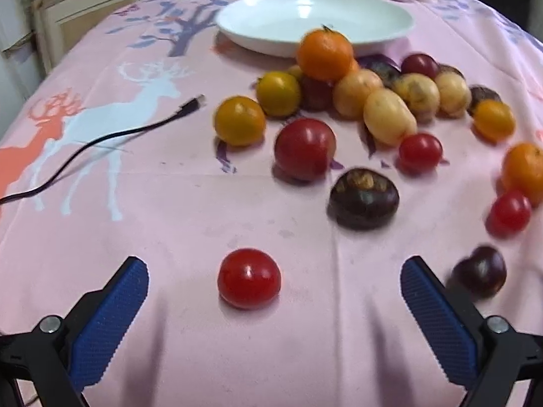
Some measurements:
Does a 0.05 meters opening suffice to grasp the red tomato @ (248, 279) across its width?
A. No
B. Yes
B
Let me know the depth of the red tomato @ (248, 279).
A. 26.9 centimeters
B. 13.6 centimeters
B
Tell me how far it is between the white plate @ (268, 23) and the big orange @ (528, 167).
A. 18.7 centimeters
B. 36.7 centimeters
B
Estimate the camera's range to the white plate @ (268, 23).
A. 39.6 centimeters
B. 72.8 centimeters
A
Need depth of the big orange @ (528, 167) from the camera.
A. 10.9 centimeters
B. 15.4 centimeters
B
